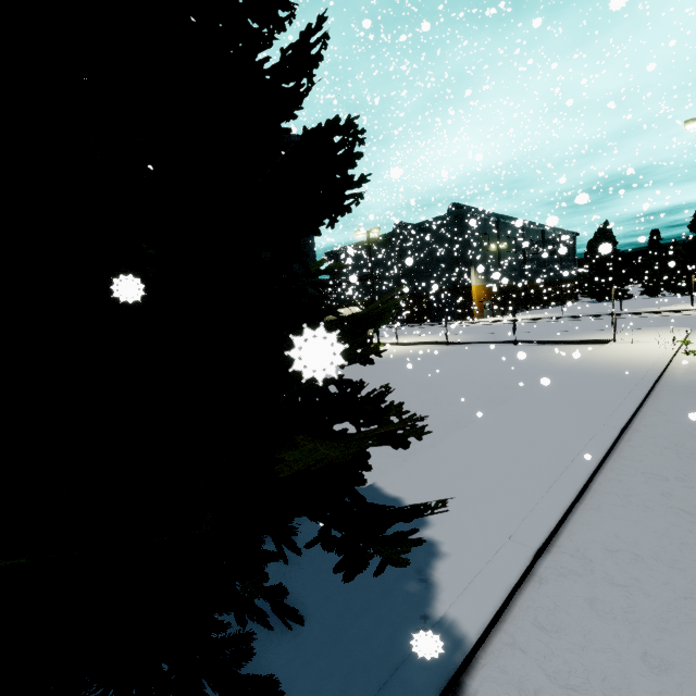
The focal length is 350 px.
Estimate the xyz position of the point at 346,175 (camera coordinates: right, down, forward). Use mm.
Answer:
(-16, -1683, 3398)

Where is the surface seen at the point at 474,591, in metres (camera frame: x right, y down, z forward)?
(1.37, 2.62, 3.76)

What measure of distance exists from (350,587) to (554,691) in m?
2.03

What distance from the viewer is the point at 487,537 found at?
182 inches

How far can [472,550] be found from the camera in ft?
14.5

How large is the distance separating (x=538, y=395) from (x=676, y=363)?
23.7ft

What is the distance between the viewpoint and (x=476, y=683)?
3.03m

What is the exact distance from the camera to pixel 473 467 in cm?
660

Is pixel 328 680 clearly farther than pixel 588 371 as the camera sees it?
No

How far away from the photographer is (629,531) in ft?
15.3

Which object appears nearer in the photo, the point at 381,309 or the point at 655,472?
the point at 381,309

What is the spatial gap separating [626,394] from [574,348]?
33.7 feet

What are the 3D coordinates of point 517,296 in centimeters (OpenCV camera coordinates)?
(2966, -906, 6103)

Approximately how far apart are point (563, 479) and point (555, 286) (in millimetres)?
80933

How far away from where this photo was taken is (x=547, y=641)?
3.31m

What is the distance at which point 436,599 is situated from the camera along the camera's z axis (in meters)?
3.74

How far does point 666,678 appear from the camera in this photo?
9.50 feet

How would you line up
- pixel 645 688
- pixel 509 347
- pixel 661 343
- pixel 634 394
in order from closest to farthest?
pixel 645 688, pixel 634 394, pixel 661 343, pixel 509 347

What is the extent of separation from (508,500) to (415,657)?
9.75 feet

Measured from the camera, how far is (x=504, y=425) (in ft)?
27.9

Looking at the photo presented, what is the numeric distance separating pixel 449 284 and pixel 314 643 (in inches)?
2091

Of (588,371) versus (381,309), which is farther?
(588,371)

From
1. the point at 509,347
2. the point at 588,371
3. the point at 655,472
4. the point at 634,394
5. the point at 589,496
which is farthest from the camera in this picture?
the point at 509,347
